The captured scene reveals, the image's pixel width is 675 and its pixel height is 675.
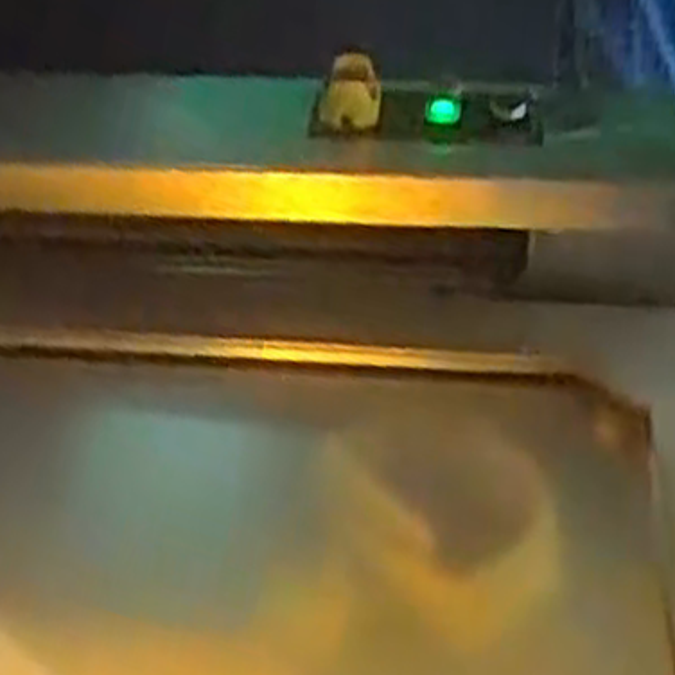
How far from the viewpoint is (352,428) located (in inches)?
42.75

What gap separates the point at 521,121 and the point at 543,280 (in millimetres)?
139

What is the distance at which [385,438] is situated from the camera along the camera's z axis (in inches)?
42.22

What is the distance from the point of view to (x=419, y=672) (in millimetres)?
1052

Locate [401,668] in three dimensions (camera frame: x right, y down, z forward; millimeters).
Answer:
(47, 247, 1048)

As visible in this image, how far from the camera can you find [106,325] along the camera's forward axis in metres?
1.04

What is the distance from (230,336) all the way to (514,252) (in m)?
0.23

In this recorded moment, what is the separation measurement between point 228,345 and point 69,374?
14.1 centimetres

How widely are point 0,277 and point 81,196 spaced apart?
0.312ft

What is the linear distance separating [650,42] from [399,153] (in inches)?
52.65

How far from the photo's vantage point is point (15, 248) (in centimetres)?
107.0

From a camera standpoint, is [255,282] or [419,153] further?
[419,153]

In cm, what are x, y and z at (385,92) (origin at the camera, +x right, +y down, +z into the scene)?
(3.7, -19.2, 107.1)

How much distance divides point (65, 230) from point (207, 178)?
0.408ft

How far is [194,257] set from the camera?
1.07 meters

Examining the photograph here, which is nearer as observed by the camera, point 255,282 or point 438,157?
point 255,282

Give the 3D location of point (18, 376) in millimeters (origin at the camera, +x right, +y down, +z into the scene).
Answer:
(-255, 31, 1093)

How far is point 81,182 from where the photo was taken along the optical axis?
3.458 ft

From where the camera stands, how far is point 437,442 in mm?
1059

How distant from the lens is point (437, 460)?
3.504 ft
